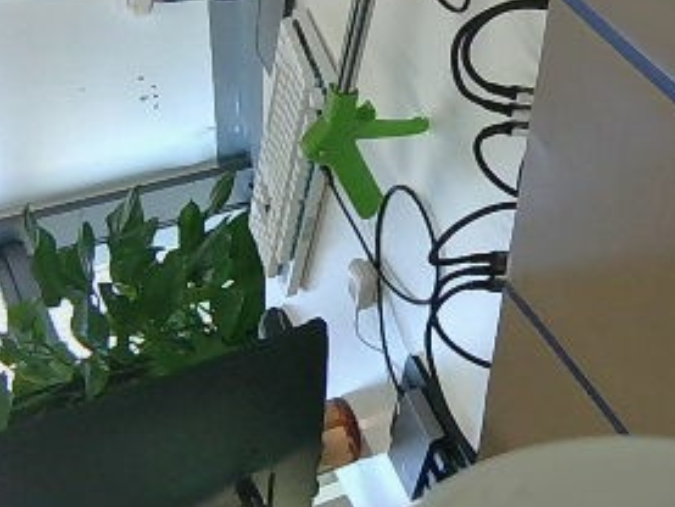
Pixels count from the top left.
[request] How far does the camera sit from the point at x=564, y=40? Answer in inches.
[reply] 25.5 in
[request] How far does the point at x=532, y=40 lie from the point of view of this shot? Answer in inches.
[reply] 31.7 in
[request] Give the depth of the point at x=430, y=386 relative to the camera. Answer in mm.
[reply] 1156 mm
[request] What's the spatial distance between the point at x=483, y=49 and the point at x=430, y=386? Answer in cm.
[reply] 41.0 cm
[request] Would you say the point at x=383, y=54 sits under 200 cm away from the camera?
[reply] yes
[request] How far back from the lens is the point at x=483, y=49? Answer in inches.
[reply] 34.3 in
